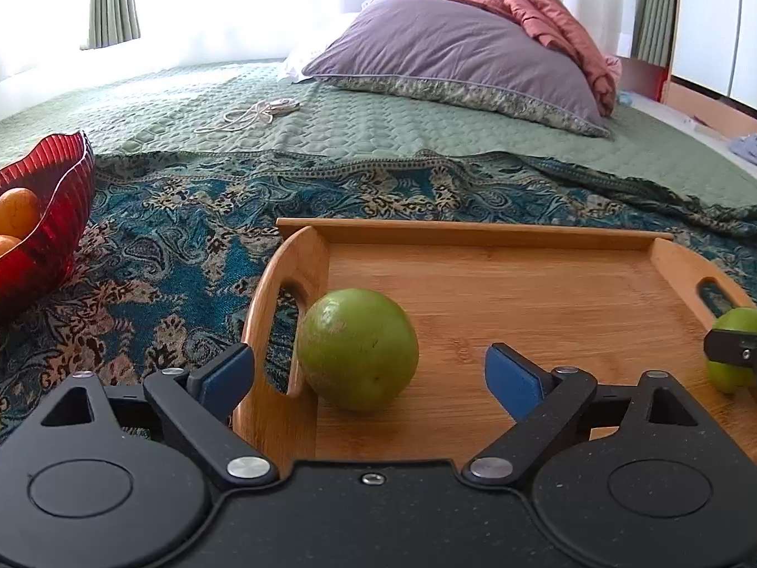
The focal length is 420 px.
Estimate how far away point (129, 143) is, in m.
0.554
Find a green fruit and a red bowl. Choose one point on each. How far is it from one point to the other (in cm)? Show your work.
Green fruit: pixel (357, 348), depth ~ 17.2 cm
Red bowl: pixel (46, 230), depth ~ 21.7 cm
Difference in the image plane ~ 22.1 cm
Depth difference = 21.7 - 17.2 = 4.5 cm
Total distance = sqrt(difference in the image plane**2 + depth difference**2) = sqrt(22.1**2 + 4.5**2) = 22.6 cm
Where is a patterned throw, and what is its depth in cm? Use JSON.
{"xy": [163, 252], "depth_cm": 30.2}
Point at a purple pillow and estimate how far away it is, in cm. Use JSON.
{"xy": [458, 46], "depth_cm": 80.9}
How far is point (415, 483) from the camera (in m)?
0.058
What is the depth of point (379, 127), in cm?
64.9
